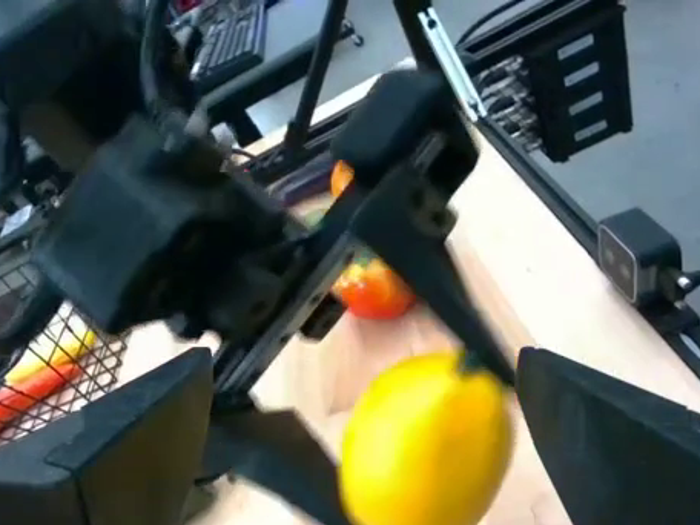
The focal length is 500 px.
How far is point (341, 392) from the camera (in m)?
0.40
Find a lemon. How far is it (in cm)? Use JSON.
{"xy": [429, 430], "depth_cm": 13.6}
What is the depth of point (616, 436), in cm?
7.4
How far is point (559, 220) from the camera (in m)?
0.41
